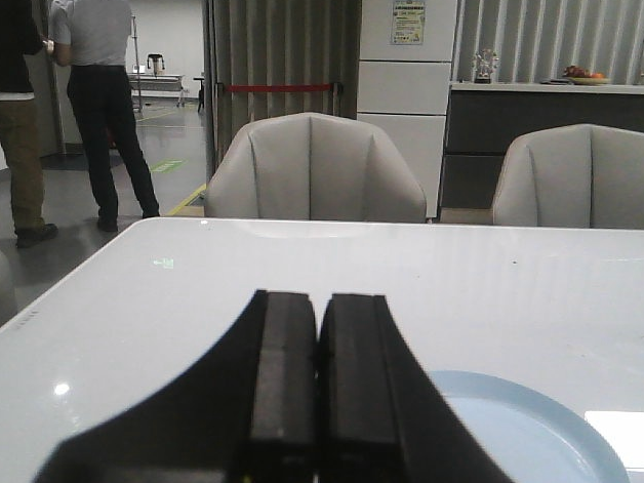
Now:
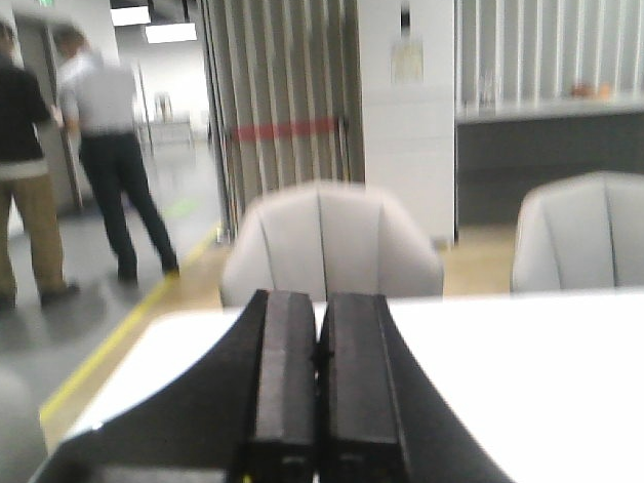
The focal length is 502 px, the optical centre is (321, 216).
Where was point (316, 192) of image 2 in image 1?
[308, 116]
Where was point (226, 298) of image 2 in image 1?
[209, 212]
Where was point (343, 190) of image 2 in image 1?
[334, 118]
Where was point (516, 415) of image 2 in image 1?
[486, 299]
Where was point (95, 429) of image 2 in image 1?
on the gripper
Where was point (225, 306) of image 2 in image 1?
[208, 216]
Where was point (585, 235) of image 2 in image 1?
[566, 177]
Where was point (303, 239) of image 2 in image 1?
[291, 163]
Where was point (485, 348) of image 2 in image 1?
[462, 254]
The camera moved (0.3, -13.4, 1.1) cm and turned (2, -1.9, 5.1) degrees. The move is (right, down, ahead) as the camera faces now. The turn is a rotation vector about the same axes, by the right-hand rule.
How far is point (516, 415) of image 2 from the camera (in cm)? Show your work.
Match in image 1: (486, 299)
Lens distortion: small
Corrected for the turn = (486, 299) rotated by (-2, 1.9, -5.1) degrees = (513, 302)
Parallax in y = 302 - 415 = -113 px
Pixels from centre = 302 - 216 = 86 px
Depth = (focal length * move down - pixels from centre * move ahead) / parallax = (502 * (-13.4) - 86 * 1.1) / (-113) = (-6726.8 - 94.6) / (-113) = -6821.4 / (-113) = 60.4 cm
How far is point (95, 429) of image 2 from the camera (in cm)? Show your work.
Match in image 1: it moves with the camera, so can't triangulate
Estimated depth ≈ 6.6 cm
